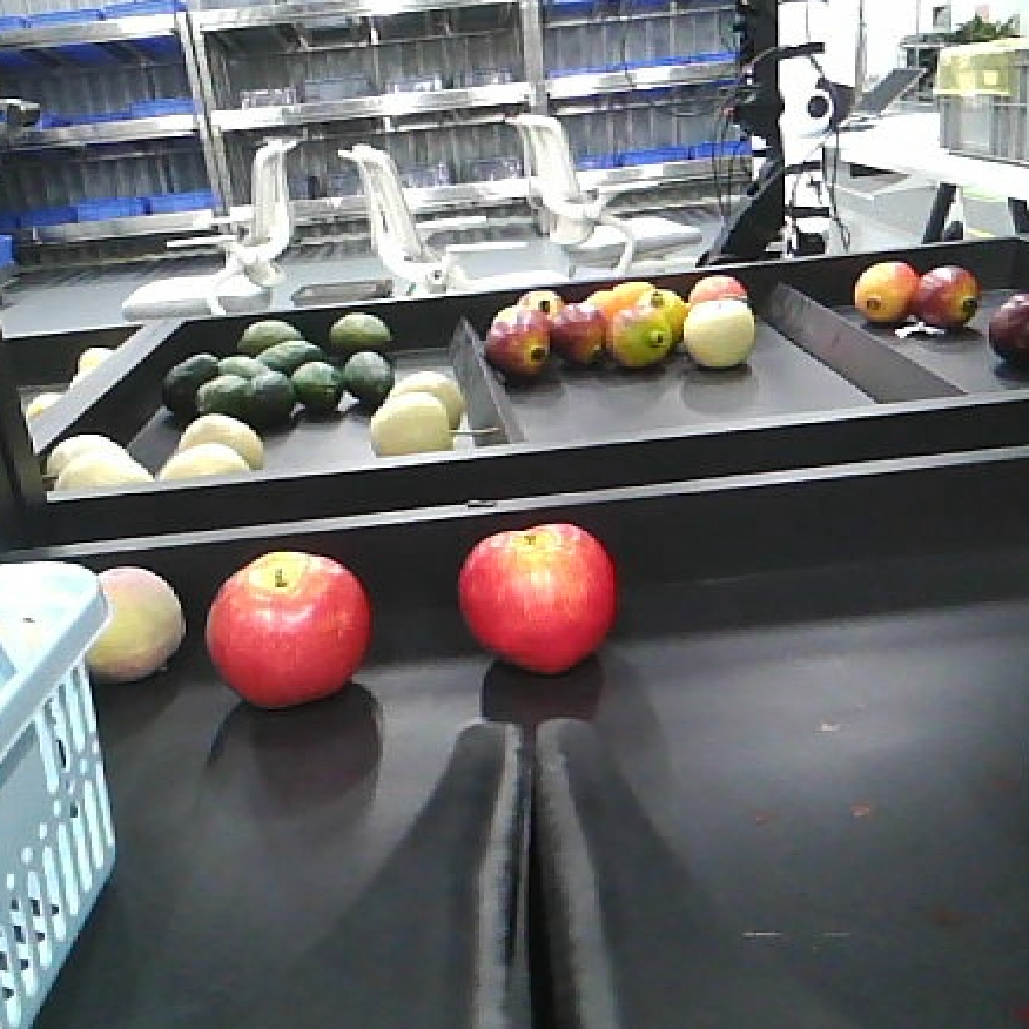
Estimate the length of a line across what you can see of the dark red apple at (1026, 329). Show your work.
True span ≈ 7.6 cm
Opposite edges: (1026, 292), (1026, 365)
Apparent span = 365 − 292 = 73 px
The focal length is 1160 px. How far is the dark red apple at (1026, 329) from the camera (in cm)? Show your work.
Depth = focal length × true span / apparent span = 1160 × 7.6 / 73 = 120.8 cm
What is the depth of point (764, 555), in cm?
83.9
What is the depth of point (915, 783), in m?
0.589
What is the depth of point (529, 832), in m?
0.102
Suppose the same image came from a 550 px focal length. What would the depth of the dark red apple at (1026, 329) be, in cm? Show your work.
Depth = focal length × true span / apparent span = 550 × 7.6 / 73 = 57.3 cm
